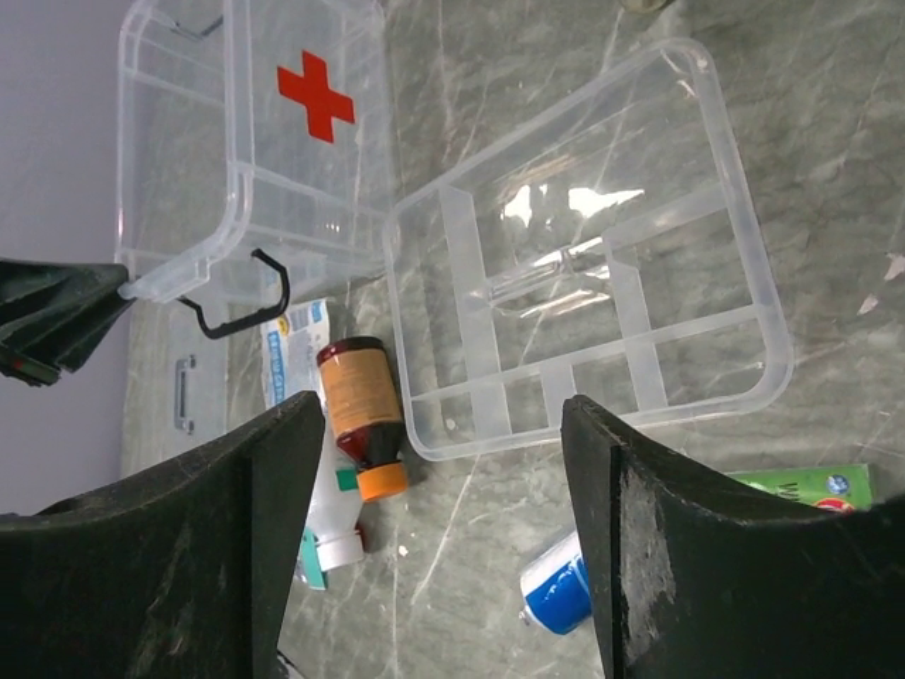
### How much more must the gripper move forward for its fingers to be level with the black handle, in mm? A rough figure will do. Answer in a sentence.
The axial distance from the jaws to the black handle is 148 mm.

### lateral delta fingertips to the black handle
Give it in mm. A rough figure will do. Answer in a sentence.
Centering the tool tip on the black handle calls for a sideways translation of 121 mm left.

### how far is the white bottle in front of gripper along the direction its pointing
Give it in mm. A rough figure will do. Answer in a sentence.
The remaining forward travel before the fingers are even with the white bottle is 60 mm.

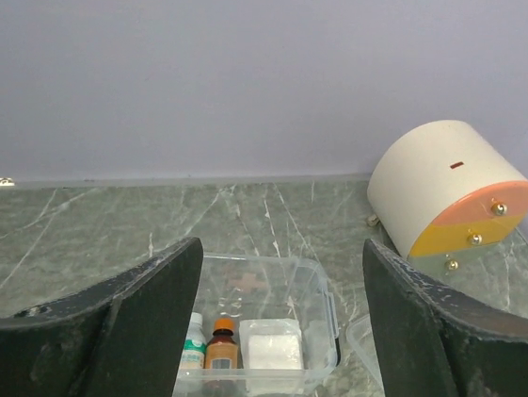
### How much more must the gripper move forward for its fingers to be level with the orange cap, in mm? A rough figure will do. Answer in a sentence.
The axial distance from the jaws to the orange cap is 128 mm.

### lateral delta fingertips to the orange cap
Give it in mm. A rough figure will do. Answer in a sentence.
Centering the tool tip on the orange cap calls for a sideways translation of 109 mm left.

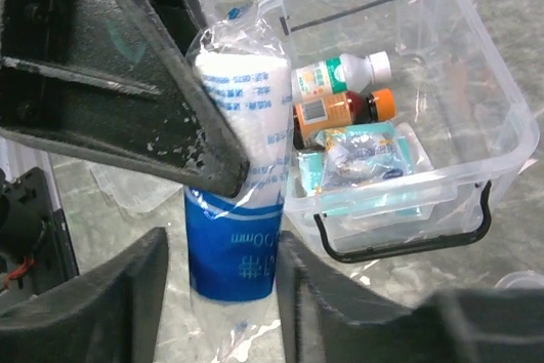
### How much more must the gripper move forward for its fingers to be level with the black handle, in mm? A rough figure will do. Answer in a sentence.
The axial distance from the jaws to the black handle is 59 mm.

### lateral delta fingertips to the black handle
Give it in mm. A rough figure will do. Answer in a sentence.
Centering the tool tip on the black handle calls for a sideways translation of 154 mm right.

